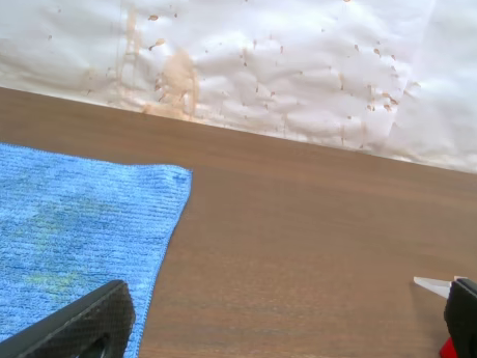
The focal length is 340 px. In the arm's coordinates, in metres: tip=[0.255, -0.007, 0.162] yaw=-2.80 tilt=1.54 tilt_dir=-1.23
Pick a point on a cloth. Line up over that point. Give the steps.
Cloth: pixel (67, 218)
Where the gripper would land: below the image
Offset right in the image ≈ -0.192 m
Offset up in the image ≈ 0.188 m
Image right, in the arm's axes = (cos(yaw), sin(yaw)) = (cos(-2.80), sin(-2.80)) = (-0.942, -0.335)
Image up, in the arm's axes = (-sin(yaw), cos(yaw)) = (0.335, -0.942)
Move = offset right × image right + offset up × image up = -0.192 × (-0.942, -0.335) + 0.188 × (0.335, -0.942) = (0.244, -0.113) m
Target = tip + move = (0.255, -0.007) + (0.244, -0.113) = (0.499, -0.120) m
Distance to move = √(0.244² + (-0.113)²) = 0.269 m
Already lined up (within 0.02 m)? 0.269 ≥ 0.02, so no
